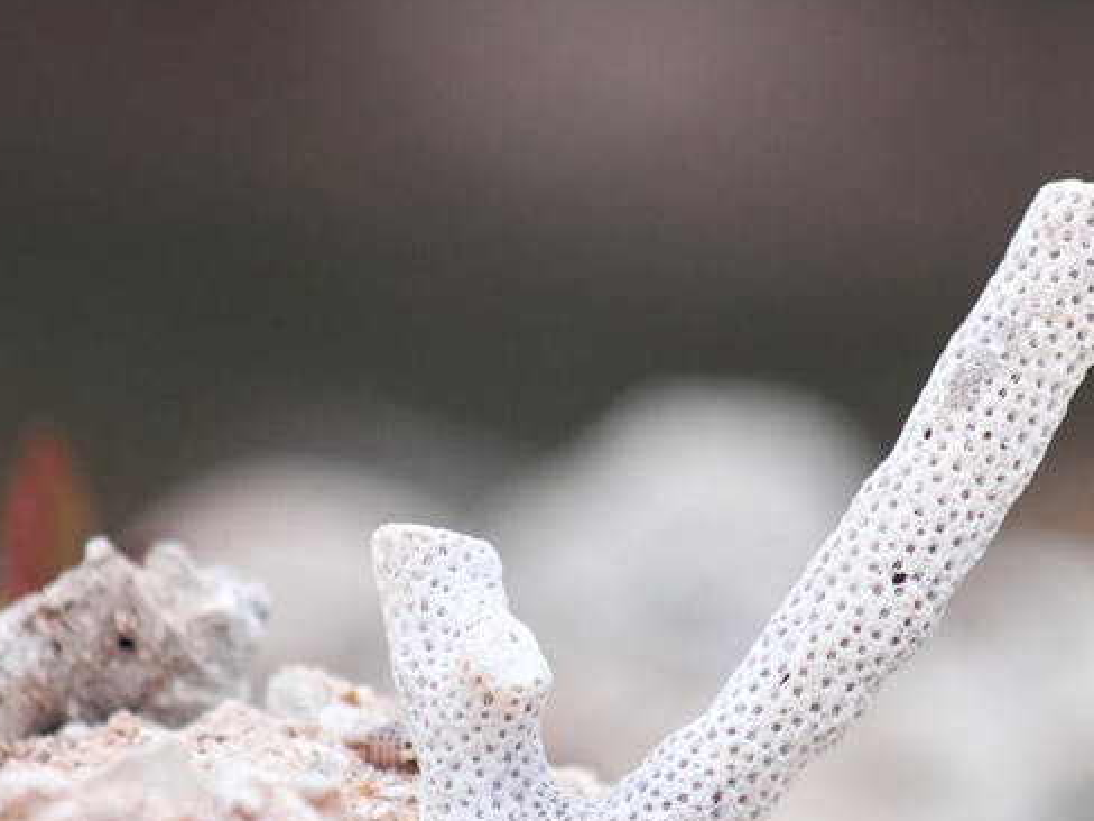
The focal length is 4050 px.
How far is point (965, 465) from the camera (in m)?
0.292
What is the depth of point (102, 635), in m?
0.321
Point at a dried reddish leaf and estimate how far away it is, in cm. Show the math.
Location: (41, 514)
Edges: (30, 593), (54, 431)
Apparent size = √((54 − 30)² + (593 − 431)²) = 164 px
Physical size ≈ 1.7 cm
Depth = focal length × physical size / apparent size = 4050 × 1.7 / 164 = 42.0 cm
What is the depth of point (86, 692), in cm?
32.1
